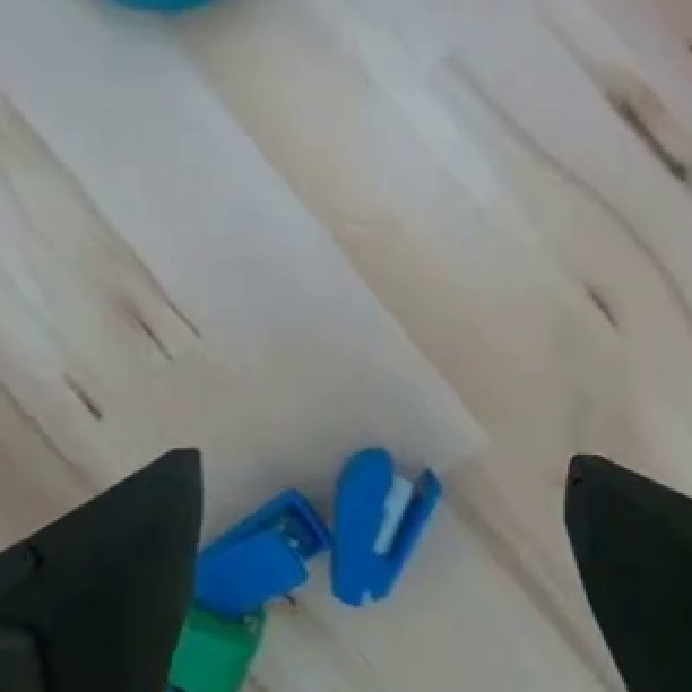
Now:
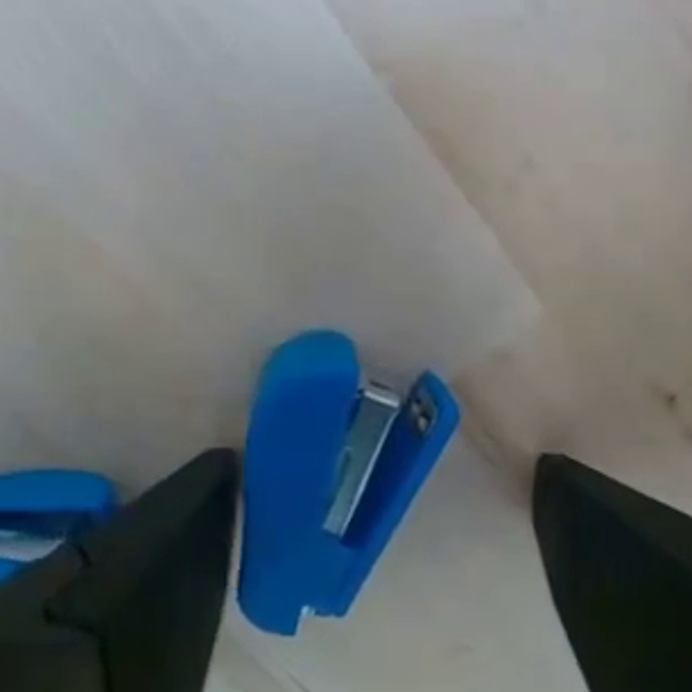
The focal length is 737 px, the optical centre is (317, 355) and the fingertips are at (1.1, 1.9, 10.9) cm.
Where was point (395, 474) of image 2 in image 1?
[411, 521]
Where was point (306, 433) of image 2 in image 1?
[367, 497]
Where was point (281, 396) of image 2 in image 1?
[353, 479]
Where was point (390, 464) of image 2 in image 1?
[409, 517]
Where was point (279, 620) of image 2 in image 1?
[352, 598]
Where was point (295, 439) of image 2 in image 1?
[361, 500]
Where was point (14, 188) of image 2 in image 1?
[222, 379]
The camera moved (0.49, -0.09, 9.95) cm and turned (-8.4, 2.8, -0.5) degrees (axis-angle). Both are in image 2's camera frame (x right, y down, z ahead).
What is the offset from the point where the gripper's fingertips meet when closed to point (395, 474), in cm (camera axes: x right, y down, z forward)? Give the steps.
In image 1: (411, 521)
Lens distortion: small
With the camera's turn undone = (411, 521) rotated by (8.4, -2.8, 0.5) degrees = (372, 410)
Disparity in y = 410 - 474 = -64 px
Pixels from centre = 410 - 355 = 55 px
Depth = (focal length × move down - pixels from centre × move ahead) / disparity = (737 × (-0.09) - 55 × 9.95) / (-64) = (-66.33 - 547.25) / (-64) = -613.58 / (-64) = 9.6 cm
Right of the camera = (x - centre x) × depth / focal length = (395 - 317) × 9.6 / 737 = 1.0 cm
Down from the camera = (y - centre y) × depth / focal length = (474 - 355) × 9.6 / 737 = 1.6 cm
Offset = (right, down, depth) - fingertips = (1.0, 1.6, 9.6) - (1.1, 1.9, 10.9) = (-0.1, -0.3, -1.3) cm
Would closing now pinch that exact spot? yes
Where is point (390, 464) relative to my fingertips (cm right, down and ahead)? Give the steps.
In image 1: (409, 517)
Lens distortion: small
With the camera's turn undone = (409, 517) rotated by (8.4, -2.8, 0.5) degrees = (370, 407)
Disparity in y = 407 - 464 = -57 px
Pixels from centre = 407 - 355 = 52 px
Depth = (focal length × move down - pixels from centre × move ahead) / disparity = (737 × (-0.09) - 52 × 9.95) / (-57) = (-66.33 - 517.4) / (-57) = -583.73 / (-57) = 10.2 cm
Right of the camera = (x - centre x) × depth / focal length = (390 - 317) × 10.2 / 737 = 1.0 cm
Down from the camera = (y - centre y) × depth / focal length = (464 - 355) × 10.2 / 737 = 1.5 cm
Offset = (right, down, depth) - fingertips = (1.0, 1.5, 10.2) - (1.1, 1.9, 10.9) = (-0.1, -0.4, -0.7) cm
Would closing now pinch that exact spot? yes
